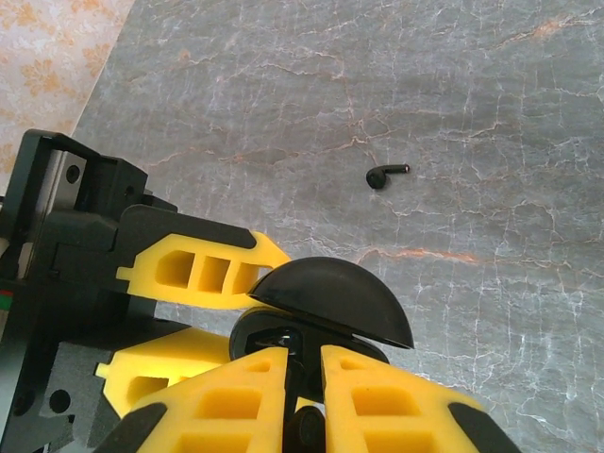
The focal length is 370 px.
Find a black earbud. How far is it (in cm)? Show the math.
Pixel: (376, 176)
Edges: (368, 184), (399, 164)
Size in pixels = √((399 − 368)² + (184 − 164)²) = 37 px
Physical size ≈ 2.8 cm
Distance from the camera = focal length × physical size / size in pixels = 370 × 2.8 / 37 = 28.0 cm
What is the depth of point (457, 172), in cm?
26.3
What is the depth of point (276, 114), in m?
0.36
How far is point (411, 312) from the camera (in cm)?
25.9
